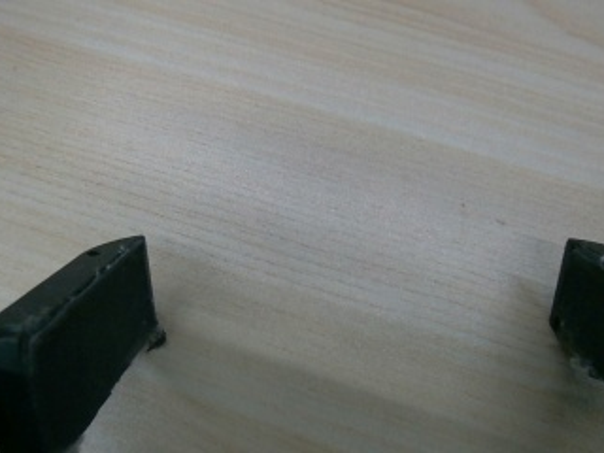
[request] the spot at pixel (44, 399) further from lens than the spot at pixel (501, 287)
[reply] Nope.
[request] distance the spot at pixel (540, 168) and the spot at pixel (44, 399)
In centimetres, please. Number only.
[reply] 11.8
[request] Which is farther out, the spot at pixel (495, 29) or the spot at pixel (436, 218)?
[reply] spot at pixel (495, 29)
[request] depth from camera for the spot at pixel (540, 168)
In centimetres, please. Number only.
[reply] 10.7
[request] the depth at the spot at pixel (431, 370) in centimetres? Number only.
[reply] 9.0
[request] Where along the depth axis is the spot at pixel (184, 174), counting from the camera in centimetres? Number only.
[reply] 11.1
